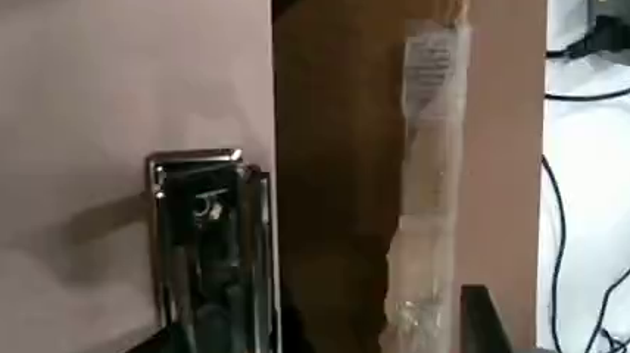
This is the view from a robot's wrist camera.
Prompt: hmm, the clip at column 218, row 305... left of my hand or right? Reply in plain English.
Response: To reach the clip at column 218, row 305, the hand has to go left.

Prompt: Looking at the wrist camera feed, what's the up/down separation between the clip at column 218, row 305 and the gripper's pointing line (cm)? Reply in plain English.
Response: On the wrist cam picture, the clip at column 218, row 305 is away from where the fingers aim, vertically, by 0.6 cm up.

